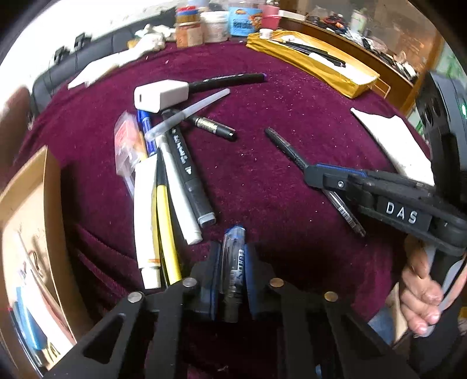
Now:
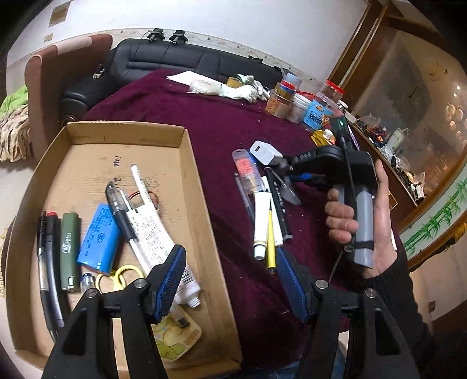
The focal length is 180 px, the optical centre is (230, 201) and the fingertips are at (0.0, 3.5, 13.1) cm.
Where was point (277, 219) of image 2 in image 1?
[181, 192]
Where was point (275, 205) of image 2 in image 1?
[176, 167]
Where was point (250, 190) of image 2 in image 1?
[131, 168]
